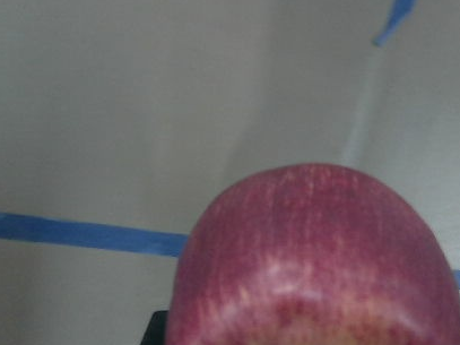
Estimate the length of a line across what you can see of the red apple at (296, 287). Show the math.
Real span ≈ 7.0 cm
Opposite edges: (174, 287), (457, 287)
Apparent span = 457 - 174 = 283 px
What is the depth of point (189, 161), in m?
0.208
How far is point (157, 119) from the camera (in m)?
0.202
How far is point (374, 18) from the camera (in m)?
0.220
